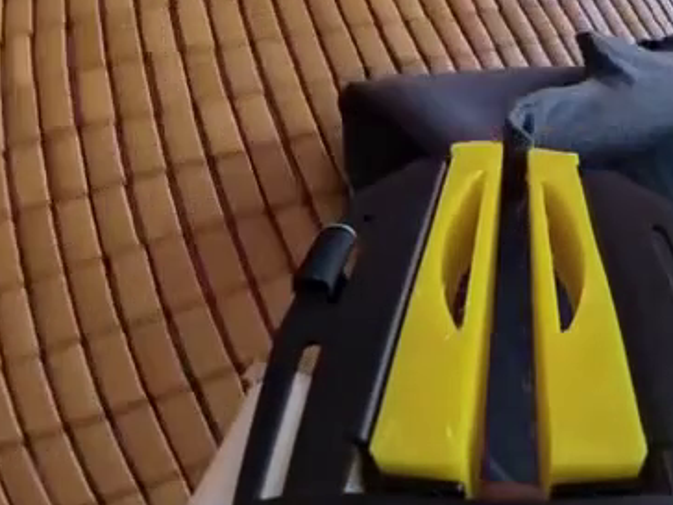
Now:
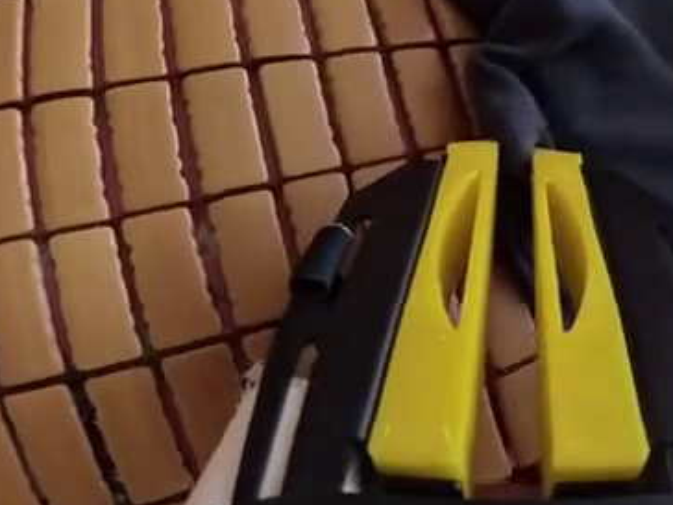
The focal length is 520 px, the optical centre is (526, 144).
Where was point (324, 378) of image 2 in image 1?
on the gripper
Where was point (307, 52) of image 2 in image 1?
hidden
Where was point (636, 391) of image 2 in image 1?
on the gripper
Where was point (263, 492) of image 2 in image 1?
on the gripper
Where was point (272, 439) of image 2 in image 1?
on the gripper
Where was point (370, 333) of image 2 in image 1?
on the gripper
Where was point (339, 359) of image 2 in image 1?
on the gripper
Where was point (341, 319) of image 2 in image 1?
on the gripper
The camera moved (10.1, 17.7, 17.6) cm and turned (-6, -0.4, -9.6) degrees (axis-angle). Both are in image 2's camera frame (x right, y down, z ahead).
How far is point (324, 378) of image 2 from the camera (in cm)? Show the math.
Same point in image 1: it moves with the camera, so can't triangulate
Depth ≈ 6.8 cm
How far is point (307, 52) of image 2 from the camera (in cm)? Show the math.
Same point in image 1: hidden, so can't triangulate
Depth ≈ 16.5 cm
